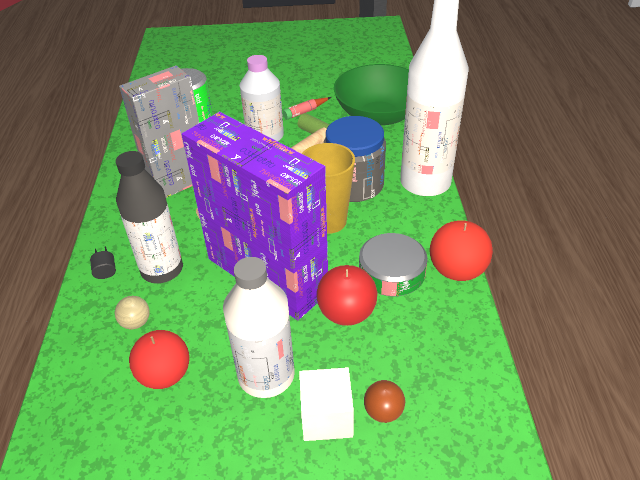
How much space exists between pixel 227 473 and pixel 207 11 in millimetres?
3070

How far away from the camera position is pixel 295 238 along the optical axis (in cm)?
65.8

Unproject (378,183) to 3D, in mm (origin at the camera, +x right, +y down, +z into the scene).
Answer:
(84, -81, 889)

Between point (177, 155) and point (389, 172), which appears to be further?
point (389, 172)

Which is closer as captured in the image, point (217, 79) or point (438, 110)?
point (438, 110)

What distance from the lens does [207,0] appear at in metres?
3.38

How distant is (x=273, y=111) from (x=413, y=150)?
9.57 inches

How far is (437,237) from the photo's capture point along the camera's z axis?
2.501 feet

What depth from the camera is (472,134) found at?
2.42 metres

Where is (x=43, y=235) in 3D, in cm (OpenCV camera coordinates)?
(-92.1, -1.5, 206.9)

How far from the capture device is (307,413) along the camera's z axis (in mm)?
602

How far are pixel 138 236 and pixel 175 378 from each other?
182 mm

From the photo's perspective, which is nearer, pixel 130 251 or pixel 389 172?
pixel 130 251

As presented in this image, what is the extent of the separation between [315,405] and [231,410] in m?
0.11

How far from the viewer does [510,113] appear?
8.245 feet

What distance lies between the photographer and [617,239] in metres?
1.98

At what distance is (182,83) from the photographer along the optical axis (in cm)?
82.8
